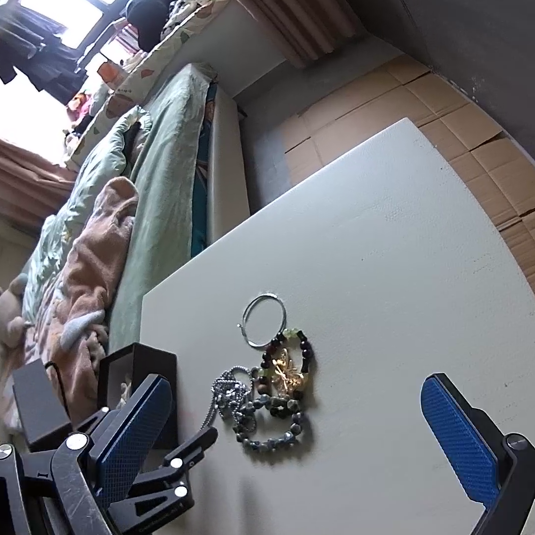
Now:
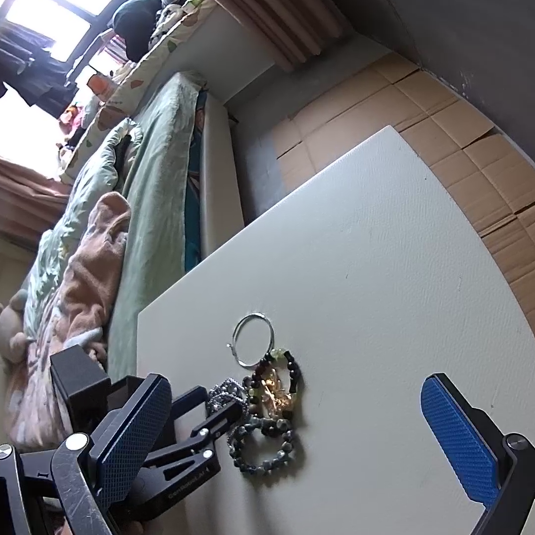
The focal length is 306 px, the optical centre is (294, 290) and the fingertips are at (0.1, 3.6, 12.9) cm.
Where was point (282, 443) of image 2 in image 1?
[291, 424]
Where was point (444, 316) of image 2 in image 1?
[461, 305]
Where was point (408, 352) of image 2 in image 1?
[424, 338]
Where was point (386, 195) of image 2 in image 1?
[404, 184]
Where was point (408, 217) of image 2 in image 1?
[425, 205]
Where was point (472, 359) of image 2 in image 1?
[489, 349]
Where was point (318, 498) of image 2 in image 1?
[325, 481]
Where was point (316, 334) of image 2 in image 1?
[331, 316]
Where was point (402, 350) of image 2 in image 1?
[418, 336]
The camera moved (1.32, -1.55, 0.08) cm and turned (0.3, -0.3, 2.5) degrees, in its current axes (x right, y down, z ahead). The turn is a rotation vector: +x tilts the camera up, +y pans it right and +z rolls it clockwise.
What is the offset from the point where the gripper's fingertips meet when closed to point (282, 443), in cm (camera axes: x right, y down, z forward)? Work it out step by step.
Same point in image 1: (291, 424)
Lens distortion: too large to triangulate
Estimated depth: about 22.5 cm
Right of the camera: about -1.0 cm
Down from the camera: about 12.3 cm
Offset = (right, down, depth) - fingertips = (-1.0, 12.3, 22.5) - (0.1, 3.6, 12.9) = (-1.1, 8.7, 9.6) cm
Between the fingers? no
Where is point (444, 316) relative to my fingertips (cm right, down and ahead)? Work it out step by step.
Same point in image 1: (461, 305)
Lens distortion: too large to triangulate
Estimated depth: about 18.1 cm
Right of the camera: about 9.7 cm
Down from the camera: about 1.7 cm
Offset = (right, down, depth) - fingertips = (9.7, 1.7, 18.1) - (0.1, 3.6, 12.9) = (9.6, -1.9, 5.2) cm
Between the fingers? no
